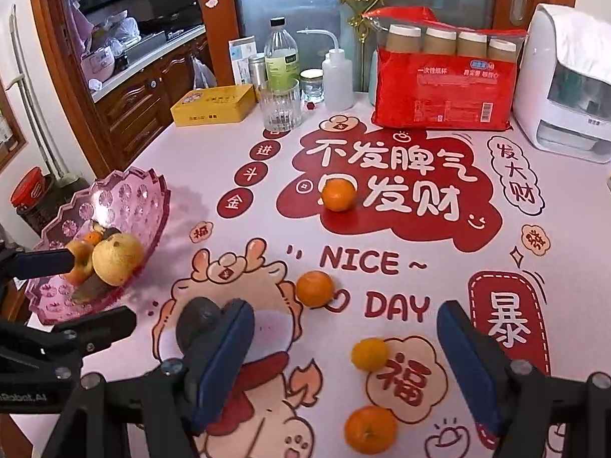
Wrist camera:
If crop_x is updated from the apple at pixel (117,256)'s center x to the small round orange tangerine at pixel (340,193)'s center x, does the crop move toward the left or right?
right
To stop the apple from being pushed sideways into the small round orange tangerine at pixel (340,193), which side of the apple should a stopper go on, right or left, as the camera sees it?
right
